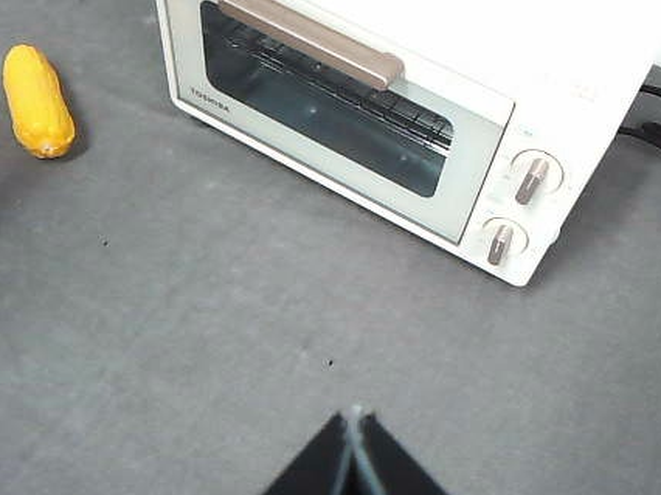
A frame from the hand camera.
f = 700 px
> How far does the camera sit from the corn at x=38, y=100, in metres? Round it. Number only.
0.64
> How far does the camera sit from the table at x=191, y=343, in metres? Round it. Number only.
0.55
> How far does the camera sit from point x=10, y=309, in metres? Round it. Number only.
0.55
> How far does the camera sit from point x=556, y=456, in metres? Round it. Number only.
0.52
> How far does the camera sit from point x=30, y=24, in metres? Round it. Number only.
0.75
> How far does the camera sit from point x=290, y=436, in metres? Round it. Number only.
0.52
